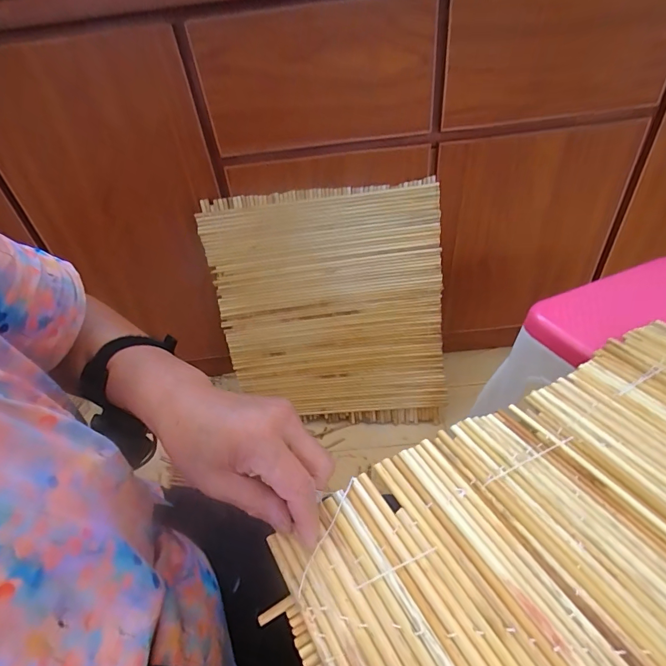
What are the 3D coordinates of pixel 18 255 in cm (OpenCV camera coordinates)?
(-22.0, -5.4, 27.2)

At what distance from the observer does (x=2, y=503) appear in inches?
7.51

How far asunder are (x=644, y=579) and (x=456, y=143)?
0.665 metres

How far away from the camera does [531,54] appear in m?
0.632

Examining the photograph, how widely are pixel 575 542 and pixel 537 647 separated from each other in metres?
0.068

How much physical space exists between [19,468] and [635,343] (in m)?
0.491

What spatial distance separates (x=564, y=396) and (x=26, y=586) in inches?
15.04

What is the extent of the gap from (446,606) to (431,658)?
0.026 m

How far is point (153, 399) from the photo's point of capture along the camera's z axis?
0.897 ft

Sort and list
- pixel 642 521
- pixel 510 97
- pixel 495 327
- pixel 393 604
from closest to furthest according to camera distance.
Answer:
pixel 393 604 → pixel 642 521 → pixel 510 97 → pixel 495 327

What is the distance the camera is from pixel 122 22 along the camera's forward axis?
0.549 metres

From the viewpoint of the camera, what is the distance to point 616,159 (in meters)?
0.737

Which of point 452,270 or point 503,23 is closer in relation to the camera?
point 503,23

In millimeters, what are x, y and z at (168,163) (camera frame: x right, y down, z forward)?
(-289, -297, 680)

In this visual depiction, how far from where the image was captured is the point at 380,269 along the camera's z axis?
2.528 ft

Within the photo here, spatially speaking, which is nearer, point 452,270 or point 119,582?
point 119,582

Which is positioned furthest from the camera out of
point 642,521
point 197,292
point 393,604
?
point 197,292

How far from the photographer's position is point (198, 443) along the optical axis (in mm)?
241

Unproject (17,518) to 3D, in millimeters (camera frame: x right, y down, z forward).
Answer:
(-158, 93, 195)

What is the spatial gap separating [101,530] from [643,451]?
0.376m

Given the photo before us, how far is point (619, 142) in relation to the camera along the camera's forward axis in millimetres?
712

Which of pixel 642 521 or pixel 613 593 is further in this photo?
pixel 642 521

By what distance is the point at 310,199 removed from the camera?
2.360 feet
